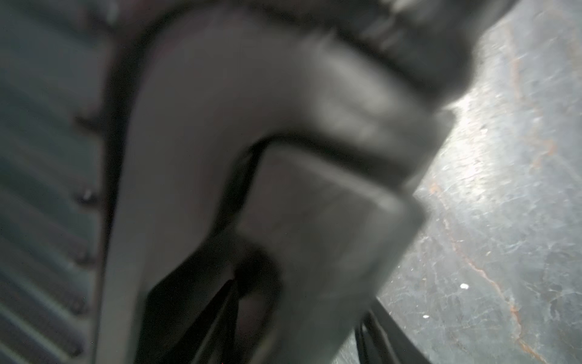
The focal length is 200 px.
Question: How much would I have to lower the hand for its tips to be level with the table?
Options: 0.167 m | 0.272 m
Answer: 0.167 m

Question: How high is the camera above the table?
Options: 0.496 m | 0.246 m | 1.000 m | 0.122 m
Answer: 0.246 m

